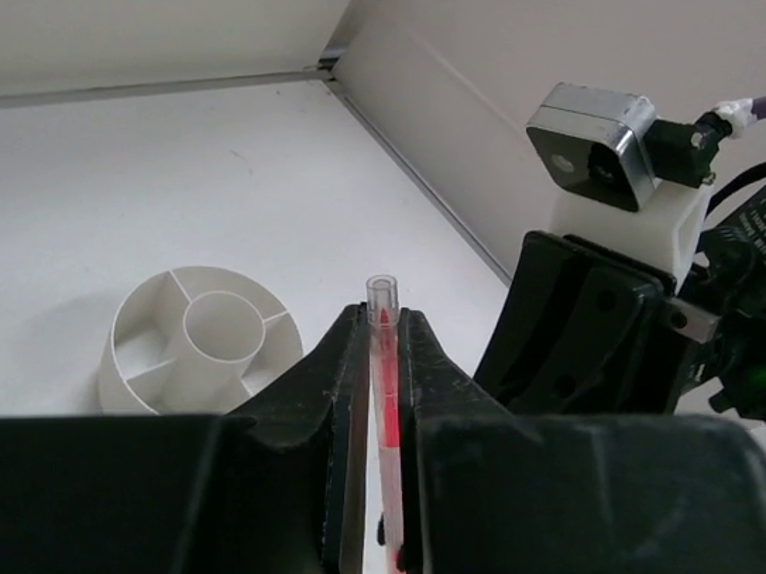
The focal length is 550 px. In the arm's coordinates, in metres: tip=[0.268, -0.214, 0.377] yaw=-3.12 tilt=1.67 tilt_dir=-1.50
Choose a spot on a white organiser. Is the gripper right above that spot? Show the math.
White organiser: at (129, 385)
Going straight down, the gripper lands at: (388, 319)
Offset right in the picture: about -0.057 m
Offset up in the picture: about 0.115 m (measured parallel to the ground, though from here the point appears below the landing spot)
Picture right, in the arm's axes = (cos(yaw), sin(yaw)) = (cos(-3.12), sin(-3.12)) = (-1.000, -0.022)
Picture up, in the arm's axes = (-sin(yaw), cos(yaw)) = (0.022, -1.000)
Move = offset right * picture right + offset up * picture up = -0.057 * (-1.000, -0.022) + 0.115 * (0.022, -1.000) = (0.060, -0.114) m
Goal = tip + move = (0.268, -0.214) + (0.060, -0.114) = (0.328, -0.328) m
Distance to move = sqrt(0.060^2 + (-0.114)^2) = 0.129 m
Lined up (within 0.02 m)? 0.129 >= 0.02, so no
